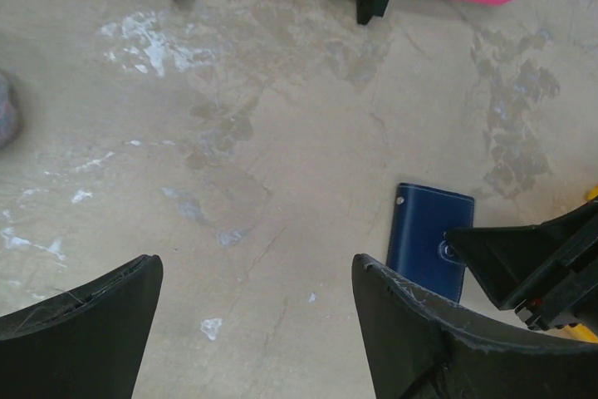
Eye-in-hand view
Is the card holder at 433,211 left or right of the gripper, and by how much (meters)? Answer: right by 0.149 m
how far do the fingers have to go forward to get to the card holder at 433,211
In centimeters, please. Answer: 12.5 cm
